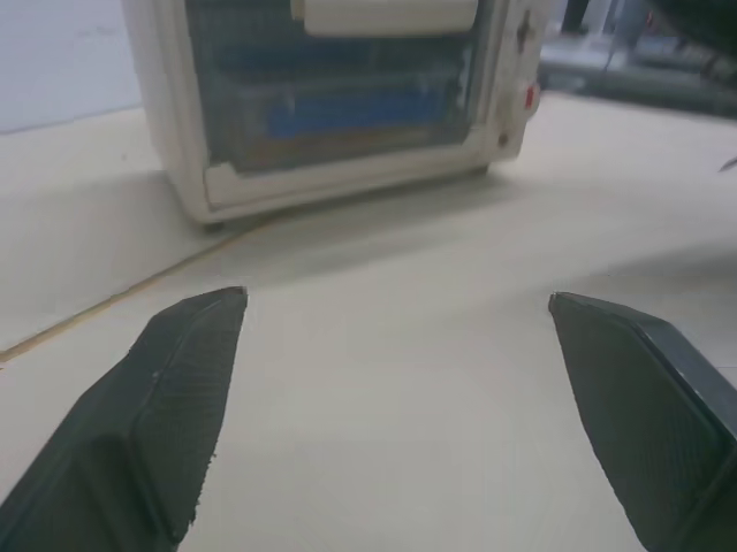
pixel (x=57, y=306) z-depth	0.257 m.
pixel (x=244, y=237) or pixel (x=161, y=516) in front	Pixel (x=161, y=516).
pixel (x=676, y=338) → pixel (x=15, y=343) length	0.283 m.
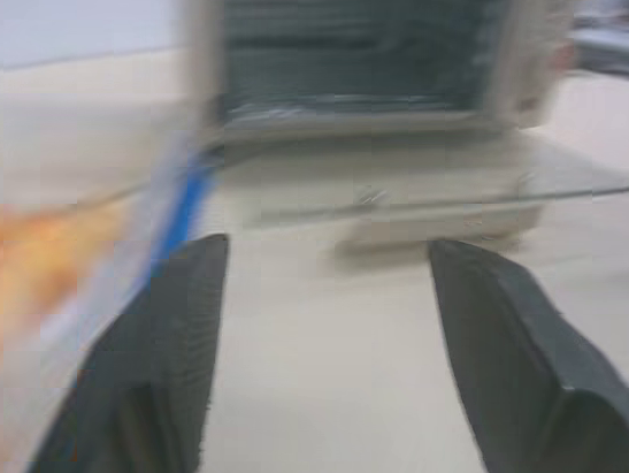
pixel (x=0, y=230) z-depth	0.236 m.
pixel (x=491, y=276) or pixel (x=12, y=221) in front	Pixel (x=491, y=276).
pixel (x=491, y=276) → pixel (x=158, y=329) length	0.053 m.
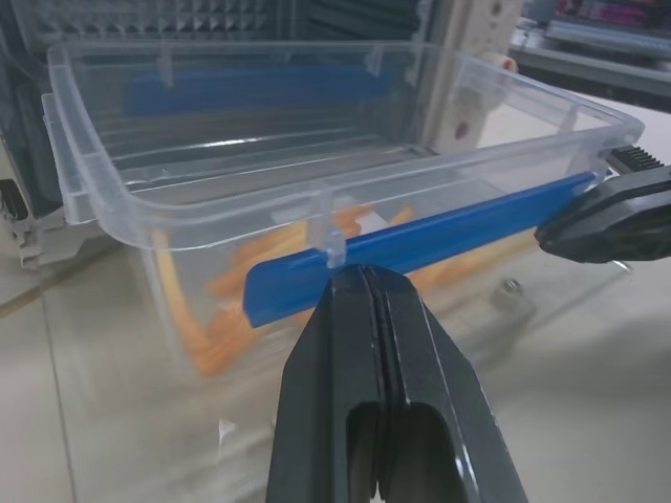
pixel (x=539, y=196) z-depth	0.148 m.
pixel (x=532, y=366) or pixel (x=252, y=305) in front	Pixel (x=252, y=305).
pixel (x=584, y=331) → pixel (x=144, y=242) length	0.200 m.
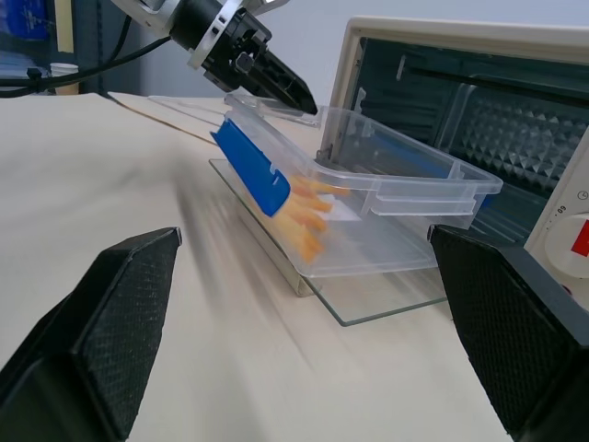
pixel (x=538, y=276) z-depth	0.067 m.
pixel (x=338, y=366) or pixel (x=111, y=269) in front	Pixel (x=111, y=269).
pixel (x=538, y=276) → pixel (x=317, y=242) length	0.154 m.
